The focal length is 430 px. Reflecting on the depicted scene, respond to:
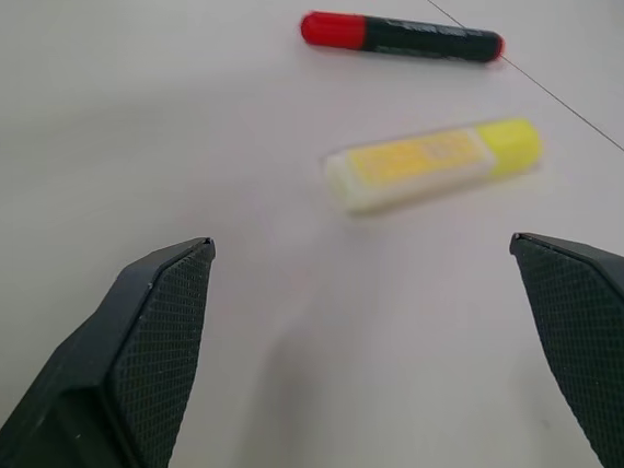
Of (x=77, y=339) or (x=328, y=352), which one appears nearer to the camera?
(x=77, y=339)

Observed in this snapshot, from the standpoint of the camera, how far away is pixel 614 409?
6.6 centimetres

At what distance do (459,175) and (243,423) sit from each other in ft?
0.437

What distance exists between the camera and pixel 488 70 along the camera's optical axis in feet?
0.901

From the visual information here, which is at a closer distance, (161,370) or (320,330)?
(161,370)

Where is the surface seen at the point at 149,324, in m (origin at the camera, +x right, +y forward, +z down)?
(-0.025, 0.067, 0.014)

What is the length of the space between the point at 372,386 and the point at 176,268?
77mm

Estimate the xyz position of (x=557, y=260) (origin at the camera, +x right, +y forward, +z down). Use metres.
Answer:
(0.047, 0.081, 0.005)

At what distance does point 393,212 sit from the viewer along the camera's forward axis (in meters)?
0.173

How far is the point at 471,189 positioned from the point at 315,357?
0.108 metres

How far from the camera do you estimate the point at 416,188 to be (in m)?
0.178

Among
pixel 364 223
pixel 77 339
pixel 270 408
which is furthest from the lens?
pixel 364 223

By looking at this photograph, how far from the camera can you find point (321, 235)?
159 millimetres

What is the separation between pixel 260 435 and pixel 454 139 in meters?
0.147

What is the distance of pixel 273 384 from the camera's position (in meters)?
0.123

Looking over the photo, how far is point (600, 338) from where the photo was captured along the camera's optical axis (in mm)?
69

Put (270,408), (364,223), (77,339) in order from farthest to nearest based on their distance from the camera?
(364,223) → (270,408) → (77,339)

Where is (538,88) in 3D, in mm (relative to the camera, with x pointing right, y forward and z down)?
(147, 274, -95)

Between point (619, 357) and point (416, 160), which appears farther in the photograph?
point (416, 160)

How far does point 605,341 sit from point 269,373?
3.34 inches

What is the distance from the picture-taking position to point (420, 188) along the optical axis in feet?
0.586

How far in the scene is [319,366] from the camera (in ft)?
0.425

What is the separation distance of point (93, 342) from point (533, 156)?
0.213 meters
